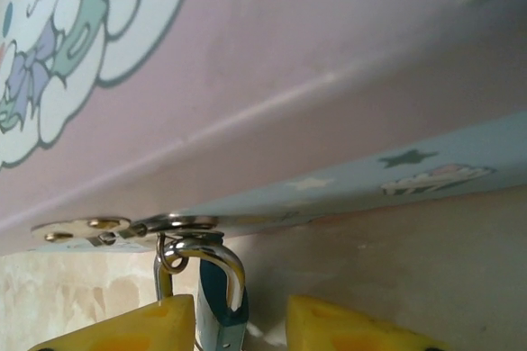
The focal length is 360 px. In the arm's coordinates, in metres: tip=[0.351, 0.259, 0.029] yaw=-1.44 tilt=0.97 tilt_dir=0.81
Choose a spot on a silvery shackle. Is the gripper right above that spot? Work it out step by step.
Silvery shackle: at (221, 260)
Going straight down, the gripper lands at: (241, 312)
Gap right in the image ~ 0.007 m, ignoring height (the point only appears left of the landing spot because of the viewpoint)
Gap up in the image ~ 0.013 m
Image right, in the arm's axes = (cos(yaw), sin(yaw)) = (cos(-1.44), sin(-1.44)) = (0.130, -0.991)
Image up, in the arm's axes = (-sin(yaw), cos(yaw)) = (0.991, 0.130)
Move = gap right * image right + gap up * image up = 0.007 * (0.130, -0.991) + 0.013 * (0.991, 0.130) = (0.014, -0.005) m
Target = tip + move = (0.351, 0.259) + (0.014, -0.005) = (0.365, 0.254) m
Length of the move = sqrt(0.014**2 + (-0.005)**2) = 0.015 m
Lined up (within 0.02 m)? 0.015 < 0.02, so yes
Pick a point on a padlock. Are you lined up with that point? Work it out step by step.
Padlock: at (221, 323)
Going straight down, the gripper lands at: (241, 312)
Gap right in the image ~ -0.002 m
Gap up in the image ~ -0.003 m
Image right, in the arm's axes = (cos(yaw), sin(yaw)) = (cos(-1.44), sin(-1.44)) = (0.130, -0.991)
Image up, in the arm's axes = (-sin(yaw), cos(yaw)) = (0.991, 0.130)
Move = gap right * image right + gap up * image up = -0.002 * (0.130, -0.991) + (-0.003) * (0.991, 0.130) = (-0.003, 0.002) m
Target = tip + move = (0.351, 0.259) + (-0.003, 0.002) = (0.348, 0.261) m
Length of the move = sqrt((-0.003)**2 + 0.002**2) = 0.004 m
Lined up (within 0.02 m)? 0.004 < 0.02, so yes
